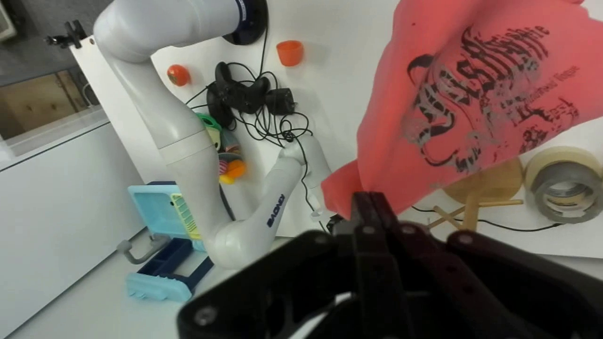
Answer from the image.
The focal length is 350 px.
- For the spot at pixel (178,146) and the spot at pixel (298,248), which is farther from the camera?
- The spot at pixel (178,146)
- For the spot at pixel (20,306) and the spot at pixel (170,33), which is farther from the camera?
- The spot at pixel (20,306)
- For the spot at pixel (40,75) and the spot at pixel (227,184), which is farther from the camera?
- The spot at pixel (40,75)
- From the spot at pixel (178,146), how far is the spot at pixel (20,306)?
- Roughly 96.3 centimeters
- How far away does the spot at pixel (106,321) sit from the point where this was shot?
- Roughly 102.8 centimeters
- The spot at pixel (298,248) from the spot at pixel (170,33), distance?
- Roughly 58.4 centimeters
